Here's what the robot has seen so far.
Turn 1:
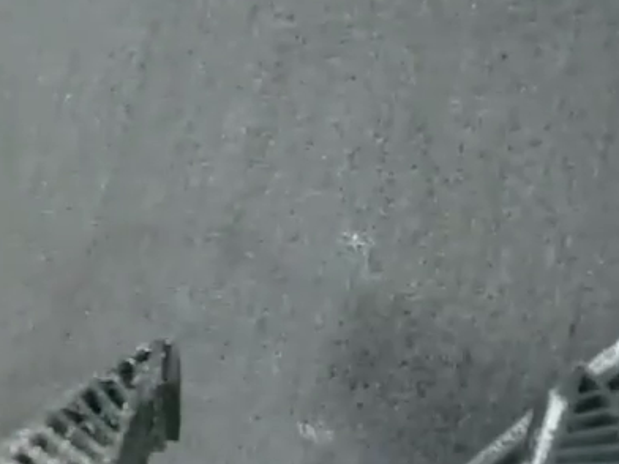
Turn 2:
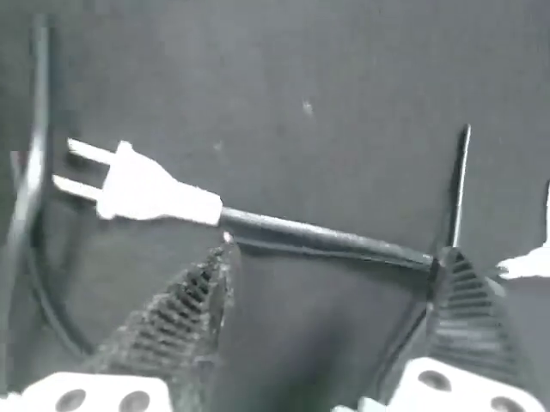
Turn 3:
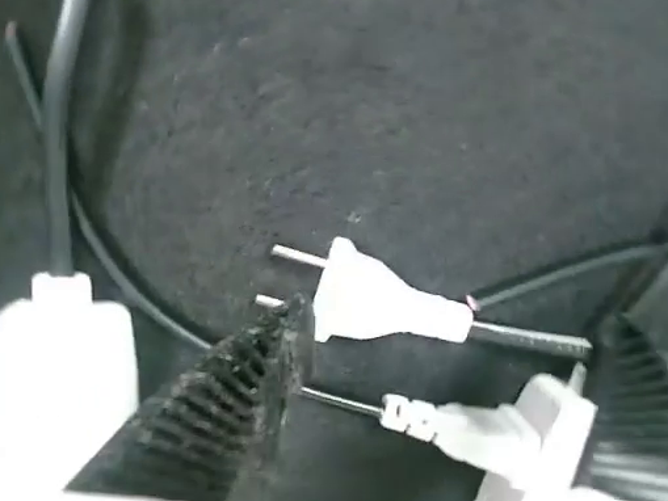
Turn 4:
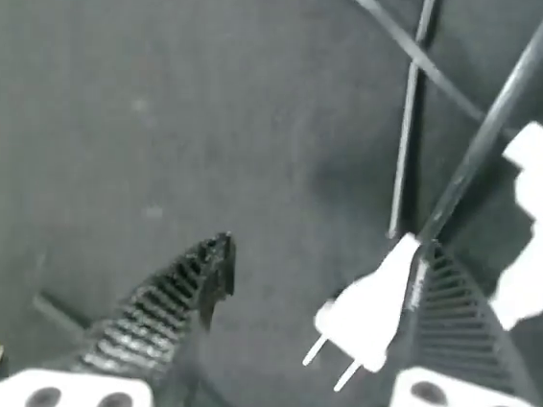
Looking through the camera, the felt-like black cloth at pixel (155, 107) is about 164 mm away.
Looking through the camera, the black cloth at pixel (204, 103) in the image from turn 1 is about 180 mm away.
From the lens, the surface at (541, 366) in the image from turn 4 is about 132 mm away.
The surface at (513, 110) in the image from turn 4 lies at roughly 123 mm from the camera.
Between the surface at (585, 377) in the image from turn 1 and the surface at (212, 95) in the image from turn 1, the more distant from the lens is the surface at (212, 95) in the image from turn 1.
